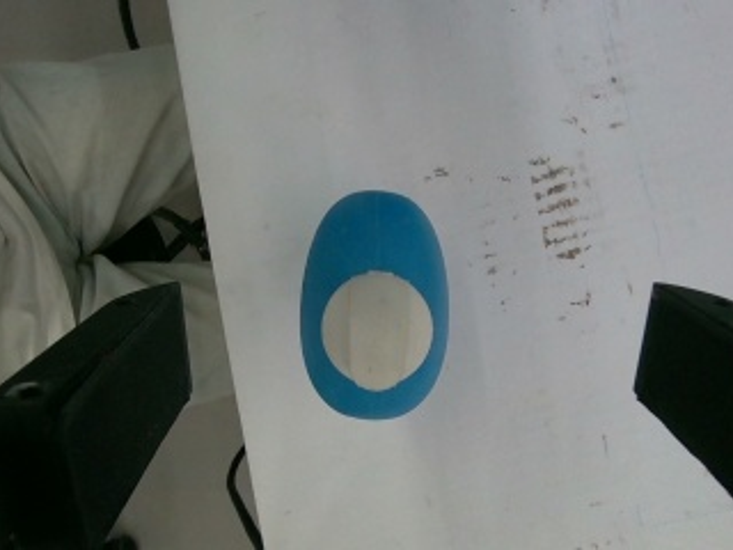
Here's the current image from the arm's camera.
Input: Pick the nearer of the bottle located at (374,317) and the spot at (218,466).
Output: bottle located at (374,317)
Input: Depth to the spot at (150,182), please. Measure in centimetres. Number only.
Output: 51
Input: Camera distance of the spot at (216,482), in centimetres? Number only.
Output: 103
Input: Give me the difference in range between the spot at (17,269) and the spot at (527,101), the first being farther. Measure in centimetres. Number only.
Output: 8
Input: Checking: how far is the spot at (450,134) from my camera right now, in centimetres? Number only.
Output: 34
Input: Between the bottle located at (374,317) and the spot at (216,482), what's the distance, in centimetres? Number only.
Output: 103
